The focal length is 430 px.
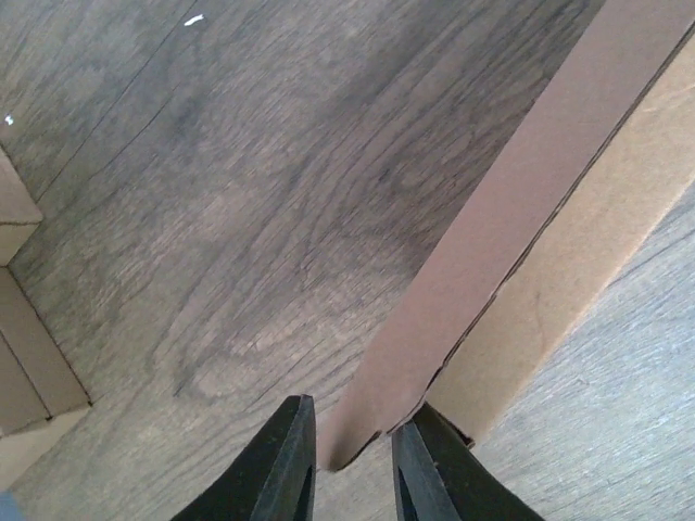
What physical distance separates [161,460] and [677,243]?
0.35m

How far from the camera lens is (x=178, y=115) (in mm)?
285

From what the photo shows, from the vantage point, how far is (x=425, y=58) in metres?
0.23

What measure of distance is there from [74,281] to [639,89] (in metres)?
0.37

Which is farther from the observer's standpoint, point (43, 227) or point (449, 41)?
point (43, 227)

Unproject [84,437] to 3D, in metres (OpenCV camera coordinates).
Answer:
(-0.210, 0.136, 0.330)

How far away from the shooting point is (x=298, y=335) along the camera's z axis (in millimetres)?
268

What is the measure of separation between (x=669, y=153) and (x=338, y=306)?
20.4 centimetres

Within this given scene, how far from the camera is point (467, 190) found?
0.23 metres

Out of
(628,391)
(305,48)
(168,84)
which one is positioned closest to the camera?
(628,391)

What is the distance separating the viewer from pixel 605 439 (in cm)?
21.8

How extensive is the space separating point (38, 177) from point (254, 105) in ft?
0.64

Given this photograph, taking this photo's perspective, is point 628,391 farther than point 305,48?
No

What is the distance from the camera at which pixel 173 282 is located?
29.5 cm

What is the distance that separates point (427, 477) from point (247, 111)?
0.26 m

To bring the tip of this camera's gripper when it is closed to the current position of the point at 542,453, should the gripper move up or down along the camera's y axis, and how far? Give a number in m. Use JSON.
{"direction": "down", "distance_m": 0.067}

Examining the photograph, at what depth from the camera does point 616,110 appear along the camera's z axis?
0.07 meters

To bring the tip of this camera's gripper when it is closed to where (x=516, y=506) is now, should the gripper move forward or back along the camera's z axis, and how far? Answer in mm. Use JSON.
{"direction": "back", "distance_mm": 44}

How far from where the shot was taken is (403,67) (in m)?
0.24

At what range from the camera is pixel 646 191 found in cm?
7.0

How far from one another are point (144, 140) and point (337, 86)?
0.14 metres

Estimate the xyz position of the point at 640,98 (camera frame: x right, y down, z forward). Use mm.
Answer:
(46, -27, 67)

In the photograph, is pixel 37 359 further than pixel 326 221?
Yes

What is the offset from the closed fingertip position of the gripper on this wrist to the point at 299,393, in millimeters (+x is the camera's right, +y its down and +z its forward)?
(-34, 47, 175)

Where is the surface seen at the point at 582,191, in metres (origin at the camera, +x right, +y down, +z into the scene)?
(0.039, -0.012, 0.071)

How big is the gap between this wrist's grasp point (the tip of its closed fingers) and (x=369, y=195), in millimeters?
170

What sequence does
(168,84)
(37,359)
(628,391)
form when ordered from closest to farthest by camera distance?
(628,391) → (168,84) → (37,359)
